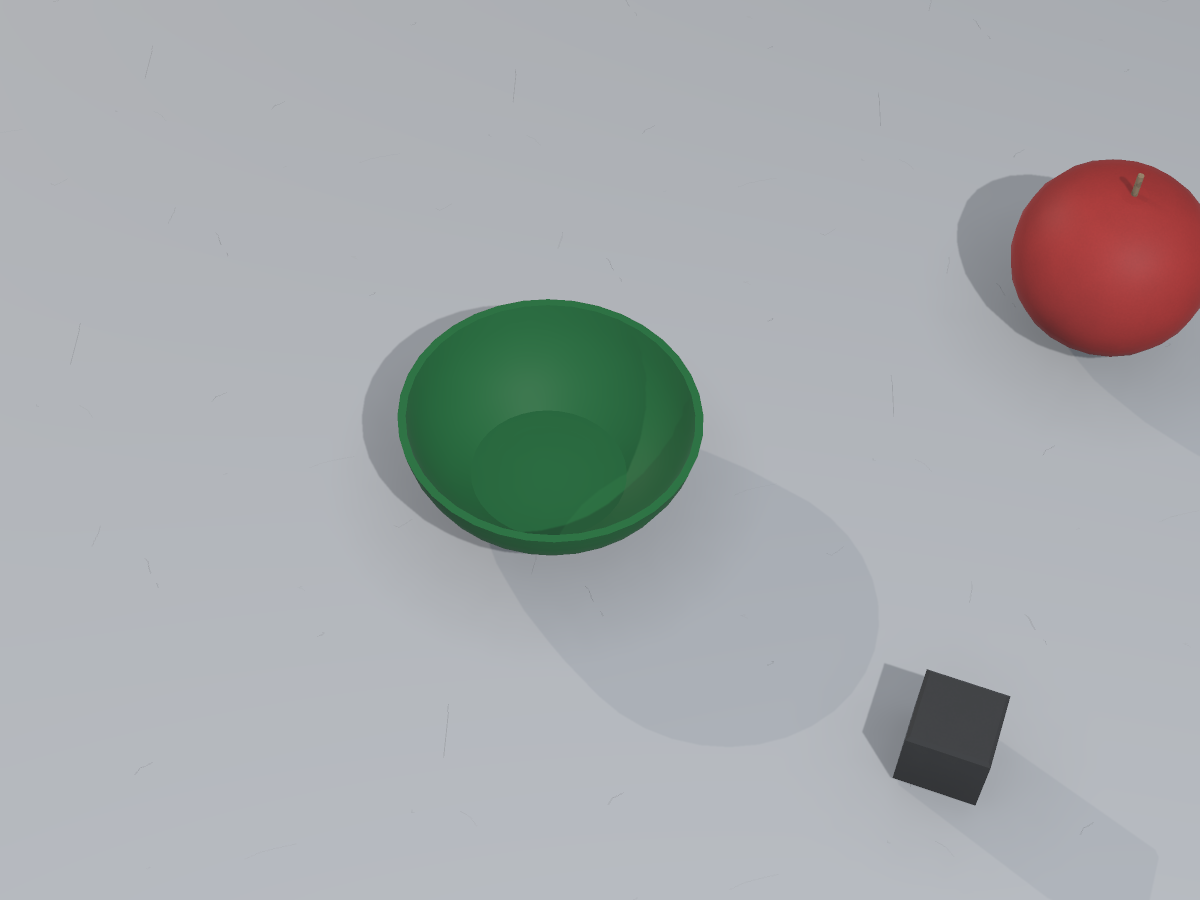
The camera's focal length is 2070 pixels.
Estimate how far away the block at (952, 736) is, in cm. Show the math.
True span: about 3.9 cm
Edges: (935, 791), (969, 683)
Span in the image = sqrt((969 - 935)^2 + (791 - 683)^2) = 113 px
Distance = focal length * true span / span in the image = 2070 * 3.9 / 113 = 71.4 cm
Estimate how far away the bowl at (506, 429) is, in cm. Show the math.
True span: about 11.1 cm
Edges: (399, 438), (702, 415)
Span in the image = sqrt((702 - 399)^2 + (438 - 415)^2) = 304 px
Distance = focal length * true span / span in the image = 2070 * 11.1 / 304 = 75.6 cm
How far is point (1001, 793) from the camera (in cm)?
71.3
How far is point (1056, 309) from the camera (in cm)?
79.7
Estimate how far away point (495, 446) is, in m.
0.79
